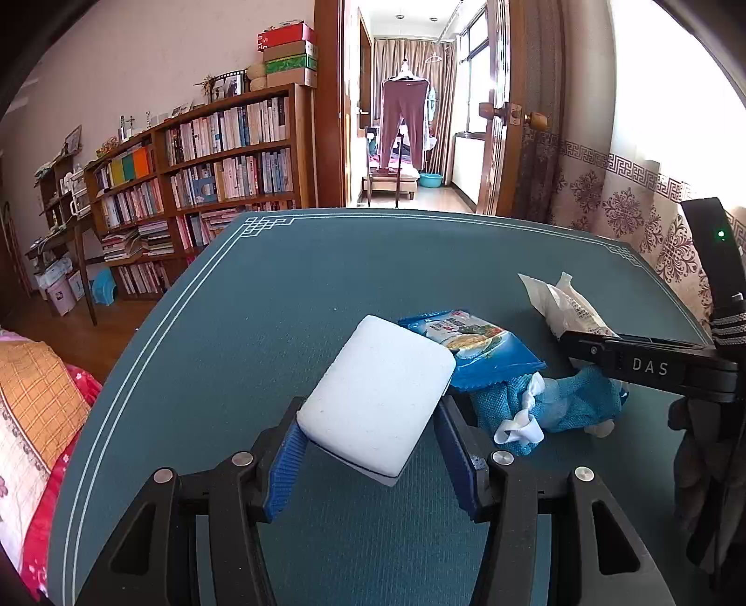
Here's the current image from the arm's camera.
Operator: Held up as a printed transparency and seen from its reverse side, which side of the blue packet at 488,352 would the white sponge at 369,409 be on, right or left?
Robot: right
Operator: Suppose another picture is butted against this photo's right edge. Is the blue packet at 488,352 nearer that shared border than the opposite edge?
Robot: yes
Operator: When the blue cloth at 586,398 is dragged toward the photo's centre, which side of it leads, right or left?
Robot: left
